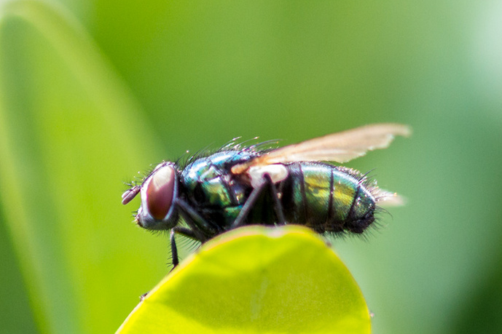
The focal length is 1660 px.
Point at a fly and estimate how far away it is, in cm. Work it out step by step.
Location: (267, 188)
Edges: (124, 203), (409, 134)
Apparent size = √((409 − 124)² + (203 − 134)²) = 293 px
Real size ≈ 1.0 cm
Distance = focal length × real size ÷ apparent size = 1660 × 1.0 ÷ 293 = 5.7 cm
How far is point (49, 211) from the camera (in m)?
0.048
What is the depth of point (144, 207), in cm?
5.4
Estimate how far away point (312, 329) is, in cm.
4.1
